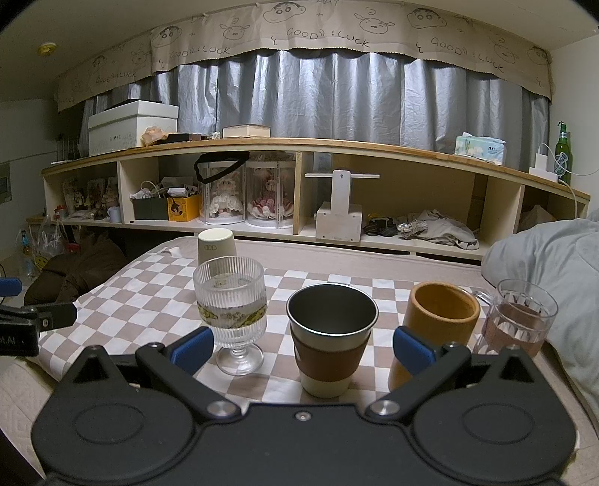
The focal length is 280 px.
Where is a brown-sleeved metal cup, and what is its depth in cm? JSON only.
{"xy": [333, 317], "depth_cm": 28.8}
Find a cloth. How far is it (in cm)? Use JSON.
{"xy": [444, 230], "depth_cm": 81.6}
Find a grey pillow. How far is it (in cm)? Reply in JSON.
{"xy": [546, 245], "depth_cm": 48.2}
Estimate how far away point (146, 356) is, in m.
0.072
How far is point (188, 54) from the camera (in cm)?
91.2
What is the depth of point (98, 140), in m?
0.816
